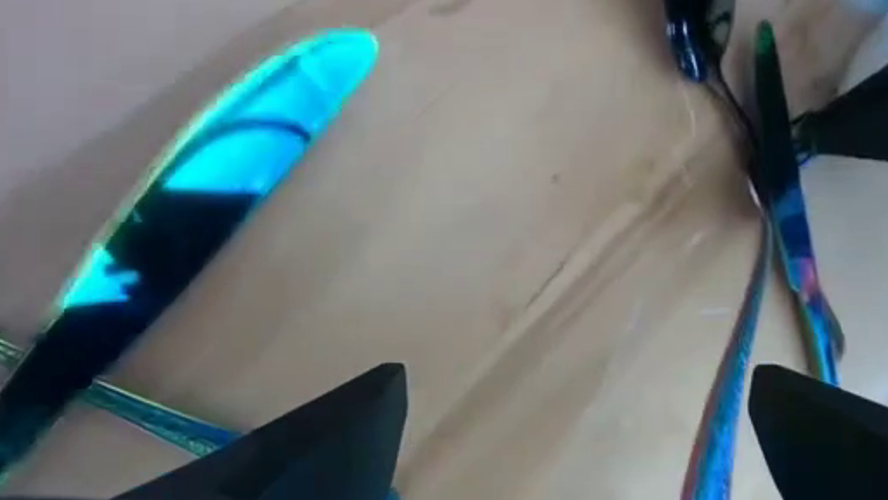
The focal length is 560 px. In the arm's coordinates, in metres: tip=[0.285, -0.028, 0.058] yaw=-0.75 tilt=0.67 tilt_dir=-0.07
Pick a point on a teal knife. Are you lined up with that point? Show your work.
Teal knife: pixel (215, 181)
Going straight down, the gripper lands at: (438, 365)
Offset right in the picture: about -0.059 m
Offset up in the picture: about 0.044 m
Picture right, in the arm's axes = (cos(yaw), sin(yaw)) = (cos(-0.75), sin(-0.75)) = (0.732, -0.682)
Picture up, in the arm's axes = (-sin(yaw), cos(yaw)) = (0.682, 0.732)
Move = offset right * picture right + offset up * picture up = -0.059 * (0.732, -0.682) + 0.044 * (0.682, 0.732) = (-0.013, 0.072) m
New position = tip + move = (0.285, -0.028) + (-0.013, 0.072) = (0.272, 0.044) m
Length of the move = sqrt((-0.013)^2 + 0.072^2) = 0.073 m
Lined up (within 0.02 m)? 0.073 >= 0.02, so no
